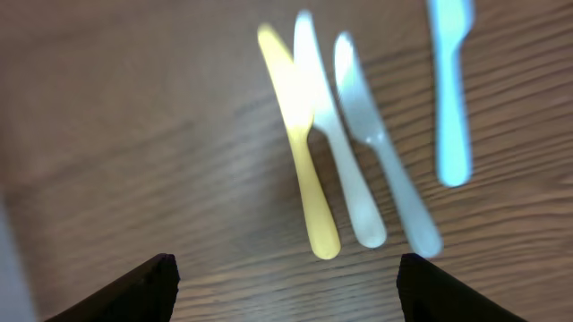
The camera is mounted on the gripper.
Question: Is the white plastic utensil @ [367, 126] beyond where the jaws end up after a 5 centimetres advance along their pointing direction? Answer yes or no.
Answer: yes

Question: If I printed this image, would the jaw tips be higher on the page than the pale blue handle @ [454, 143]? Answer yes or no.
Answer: no

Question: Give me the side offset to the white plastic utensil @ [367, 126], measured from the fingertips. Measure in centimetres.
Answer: right: 6.0 centimetres

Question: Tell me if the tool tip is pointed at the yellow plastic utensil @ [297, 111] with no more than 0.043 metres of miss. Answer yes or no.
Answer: yes

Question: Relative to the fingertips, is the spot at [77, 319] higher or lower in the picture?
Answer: lower

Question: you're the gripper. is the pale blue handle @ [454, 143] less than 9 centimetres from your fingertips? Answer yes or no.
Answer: no

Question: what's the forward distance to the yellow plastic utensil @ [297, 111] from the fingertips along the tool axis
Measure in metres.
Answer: 0.135 metres

